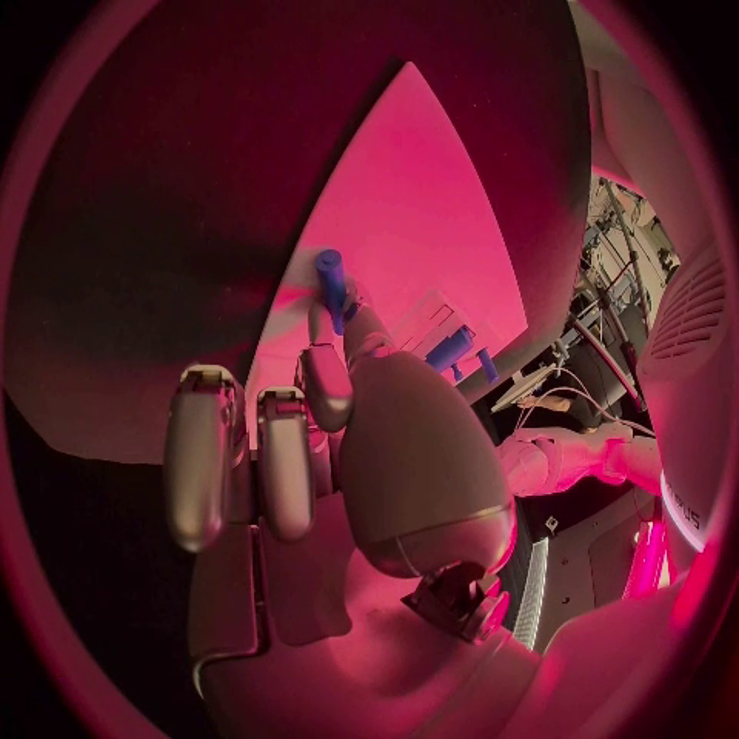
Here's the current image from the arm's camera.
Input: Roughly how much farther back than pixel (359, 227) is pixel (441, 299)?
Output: 2.2 in.
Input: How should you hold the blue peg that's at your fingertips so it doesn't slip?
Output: Pinch it firmly around the middle between your thumb and finger, keeping it steady as you move.
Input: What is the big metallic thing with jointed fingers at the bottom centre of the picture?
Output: Your robotic hand
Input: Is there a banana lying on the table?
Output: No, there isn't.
